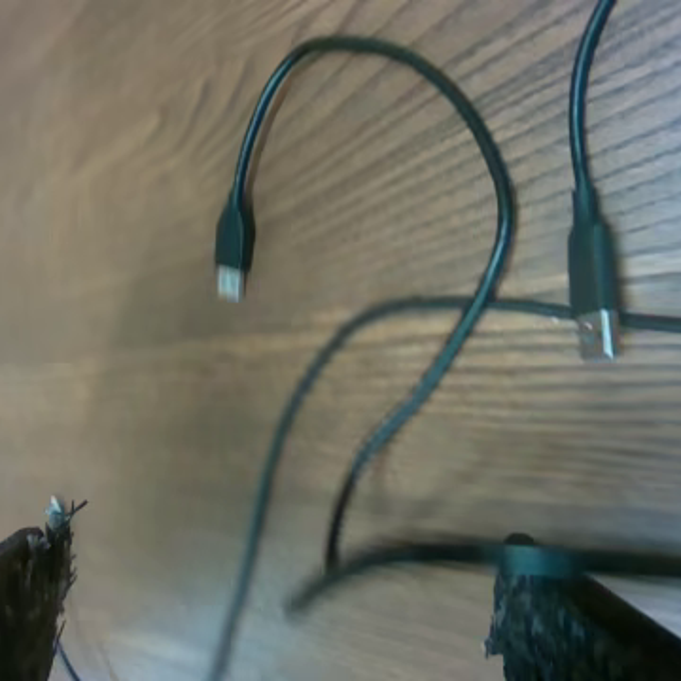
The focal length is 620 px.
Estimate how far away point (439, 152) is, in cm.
21.6
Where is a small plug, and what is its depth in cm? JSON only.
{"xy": [235, 227], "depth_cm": 27.5}
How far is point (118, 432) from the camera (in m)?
0.36
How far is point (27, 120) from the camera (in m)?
0.42
